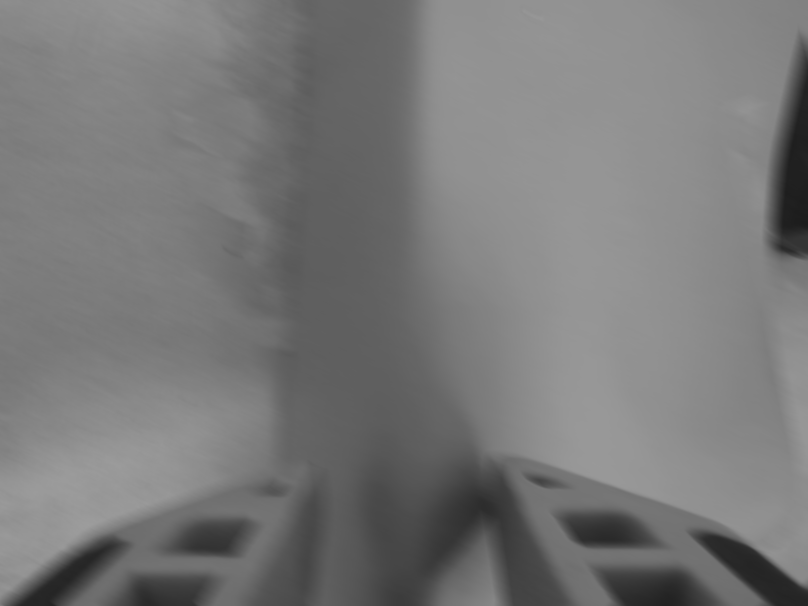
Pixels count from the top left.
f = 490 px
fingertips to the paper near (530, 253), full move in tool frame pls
0.028 meters to the right, then 0.034 meters up, then 0.032 meters forward

